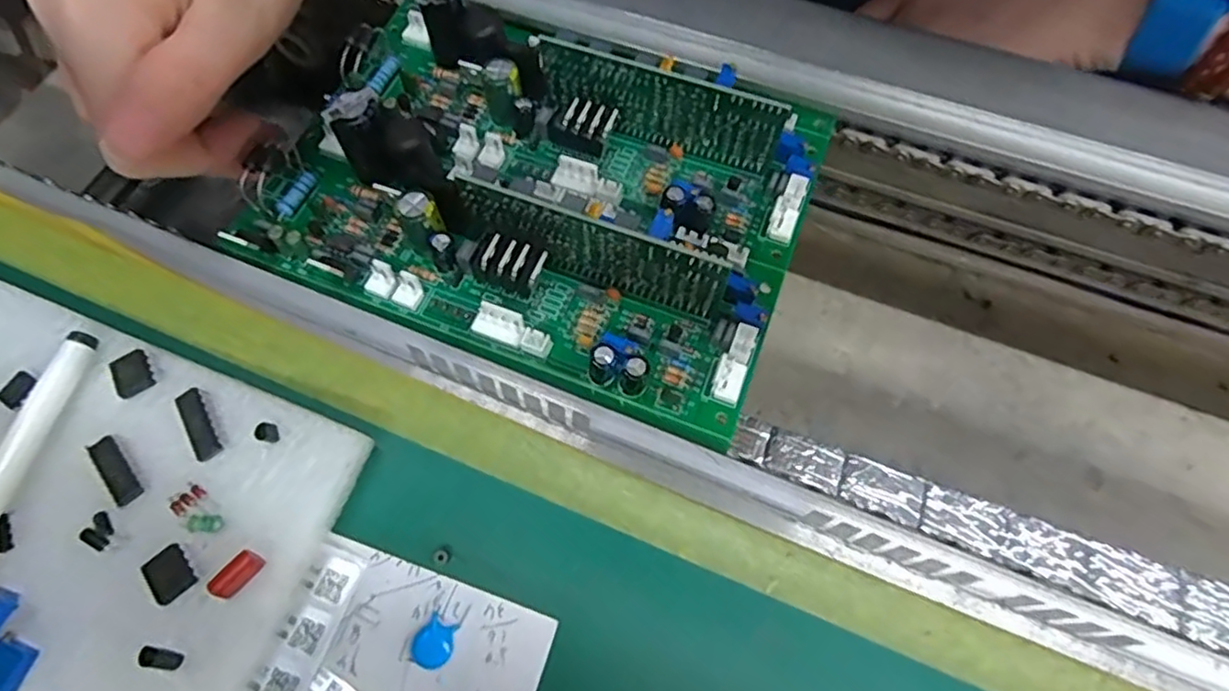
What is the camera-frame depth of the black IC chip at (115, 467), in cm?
16.8
